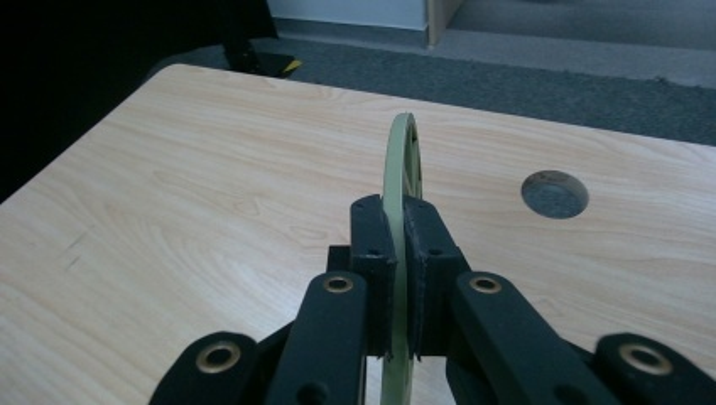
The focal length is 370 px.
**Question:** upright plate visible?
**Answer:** yes

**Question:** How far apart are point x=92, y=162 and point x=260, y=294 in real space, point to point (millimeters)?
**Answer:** 309

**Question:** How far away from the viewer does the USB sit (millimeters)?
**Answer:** no USB in this image

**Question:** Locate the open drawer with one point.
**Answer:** not in frame

